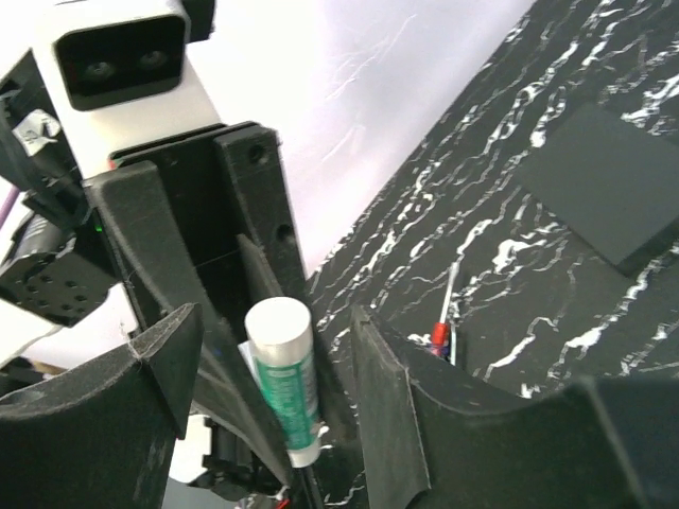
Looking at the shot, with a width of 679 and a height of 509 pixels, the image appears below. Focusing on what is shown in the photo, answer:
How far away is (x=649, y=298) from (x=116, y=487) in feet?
1.407

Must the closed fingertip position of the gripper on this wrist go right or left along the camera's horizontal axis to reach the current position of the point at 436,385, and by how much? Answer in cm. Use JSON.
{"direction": "right", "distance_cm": 3.8}

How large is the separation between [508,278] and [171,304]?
41.2 cm

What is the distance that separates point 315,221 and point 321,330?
18.5 centimetres

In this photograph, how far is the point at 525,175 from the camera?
0.501 m

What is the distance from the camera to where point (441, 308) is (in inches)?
21.36

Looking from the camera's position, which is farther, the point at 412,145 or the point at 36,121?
the point at 412,145

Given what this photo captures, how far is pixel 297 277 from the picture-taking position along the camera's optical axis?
0.572ft

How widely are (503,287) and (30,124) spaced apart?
1.448 feet

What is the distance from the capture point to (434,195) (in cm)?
63.0

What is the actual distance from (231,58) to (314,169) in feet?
0.667

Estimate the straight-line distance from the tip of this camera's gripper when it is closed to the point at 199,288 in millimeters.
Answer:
31

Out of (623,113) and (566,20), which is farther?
(566,20)

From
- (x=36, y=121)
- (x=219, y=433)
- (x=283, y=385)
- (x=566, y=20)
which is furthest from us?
(x=566, y=20)

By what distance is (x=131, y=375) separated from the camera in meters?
0.083

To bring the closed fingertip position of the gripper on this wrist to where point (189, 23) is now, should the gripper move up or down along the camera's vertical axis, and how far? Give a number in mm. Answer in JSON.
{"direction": "up", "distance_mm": 96}

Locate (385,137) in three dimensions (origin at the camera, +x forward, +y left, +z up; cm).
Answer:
(72.7, -7.0, 18.2)

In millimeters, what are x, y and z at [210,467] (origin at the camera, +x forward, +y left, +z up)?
(504, 145, -240)

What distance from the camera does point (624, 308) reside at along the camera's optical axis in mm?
402

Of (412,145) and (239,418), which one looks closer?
(239,418)

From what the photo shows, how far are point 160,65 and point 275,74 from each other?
0.501m

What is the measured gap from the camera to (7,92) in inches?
7.40

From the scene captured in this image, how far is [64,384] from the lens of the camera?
0.078m

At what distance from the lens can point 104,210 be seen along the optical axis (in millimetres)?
149

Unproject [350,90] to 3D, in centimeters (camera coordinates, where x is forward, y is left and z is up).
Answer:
(67.1, -1.5, 23.7)

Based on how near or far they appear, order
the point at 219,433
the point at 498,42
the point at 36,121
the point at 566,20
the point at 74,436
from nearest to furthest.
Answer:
the point at 74,436
the point at 36,121
the point at 219,433
the point at 566,20
the point at 498,42

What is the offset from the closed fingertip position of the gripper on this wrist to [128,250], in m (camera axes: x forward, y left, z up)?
(0.004, 0.051, 0.020)
